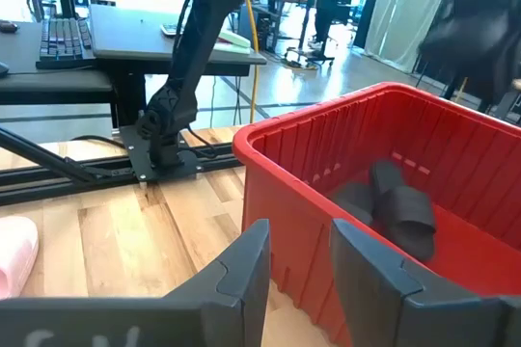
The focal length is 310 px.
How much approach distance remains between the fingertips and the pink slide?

0.223m

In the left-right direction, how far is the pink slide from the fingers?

left: 0.339m

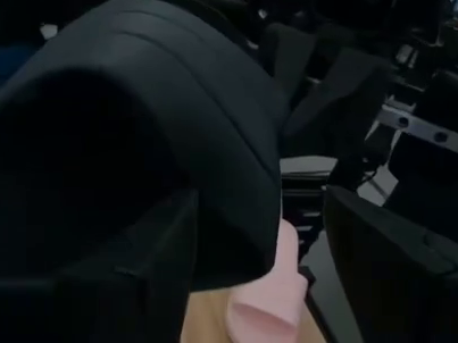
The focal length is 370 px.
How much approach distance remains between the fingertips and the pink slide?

0.289m

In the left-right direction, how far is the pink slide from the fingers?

right: 0.040m

